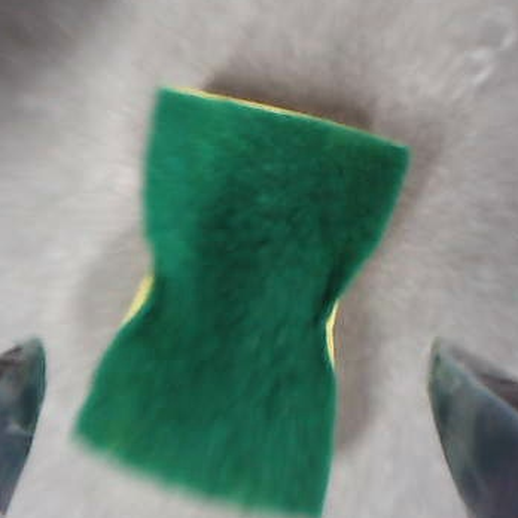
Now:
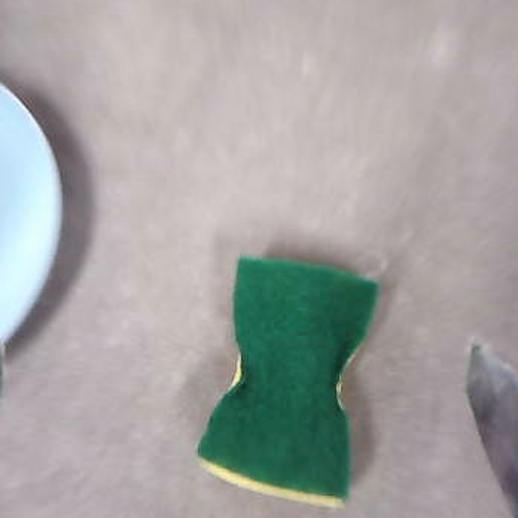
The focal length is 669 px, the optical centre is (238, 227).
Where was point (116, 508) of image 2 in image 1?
hidden
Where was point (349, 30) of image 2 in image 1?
out of view
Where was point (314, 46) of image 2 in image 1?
out of view
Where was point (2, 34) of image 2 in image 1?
out of view
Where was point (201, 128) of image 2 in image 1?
out of view
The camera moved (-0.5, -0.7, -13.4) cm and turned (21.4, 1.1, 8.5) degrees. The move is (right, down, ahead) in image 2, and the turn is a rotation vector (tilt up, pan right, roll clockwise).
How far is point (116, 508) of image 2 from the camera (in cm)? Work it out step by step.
Same point in image 1: hidden, so can't triangulate
Depth by eye ≈ 31.4 cm
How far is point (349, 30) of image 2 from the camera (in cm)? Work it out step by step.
Same point in image 1: out of view, so can't triangulate
Depth by eye ≈ 39.1 cm
